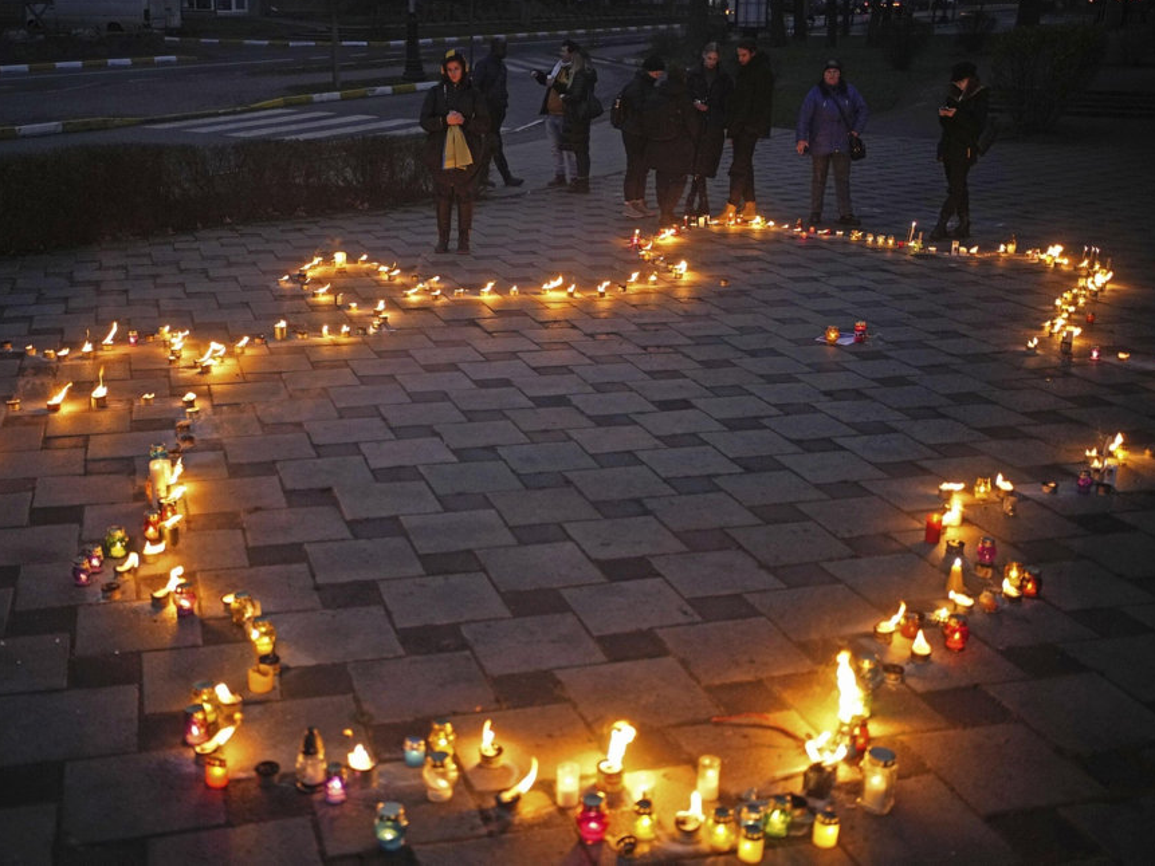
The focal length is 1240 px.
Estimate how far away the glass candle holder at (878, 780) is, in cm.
356.2
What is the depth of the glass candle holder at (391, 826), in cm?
336.1
